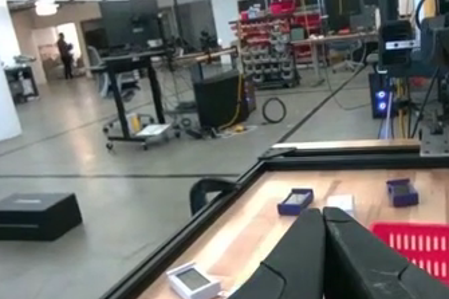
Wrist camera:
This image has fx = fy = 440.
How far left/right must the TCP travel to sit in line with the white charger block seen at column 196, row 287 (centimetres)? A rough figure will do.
10 cm left.
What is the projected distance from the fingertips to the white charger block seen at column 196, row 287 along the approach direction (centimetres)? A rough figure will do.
Approximately 28 cm.
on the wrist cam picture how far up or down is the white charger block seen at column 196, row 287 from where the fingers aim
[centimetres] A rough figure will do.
23 cm down.
